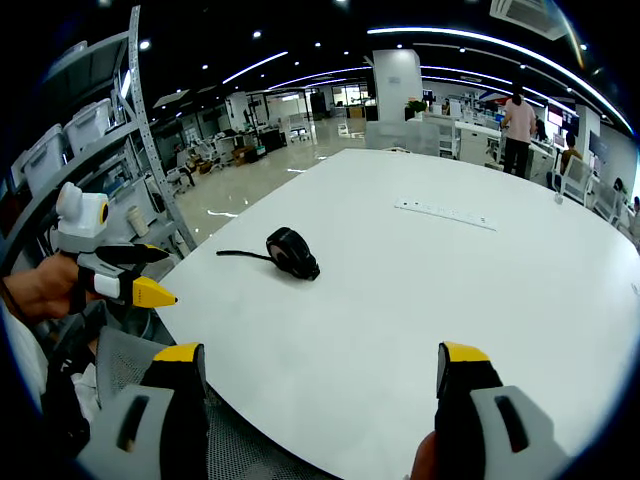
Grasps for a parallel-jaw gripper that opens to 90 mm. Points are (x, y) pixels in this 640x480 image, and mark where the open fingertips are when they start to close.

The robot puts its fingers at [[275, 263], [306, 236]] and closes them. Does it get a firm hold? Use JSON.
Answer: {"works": true}

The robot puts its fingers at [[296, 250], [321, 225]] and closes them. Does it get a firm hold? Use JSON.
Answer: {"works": false, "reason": "finger_hits_object"}

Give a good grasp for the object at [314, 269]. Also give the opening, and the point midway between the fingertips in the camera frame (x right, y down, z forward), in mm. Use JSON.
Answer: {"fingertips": [[268, 257], [307, 238]], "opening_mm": 82, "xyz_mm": [-67, 3, 386]}

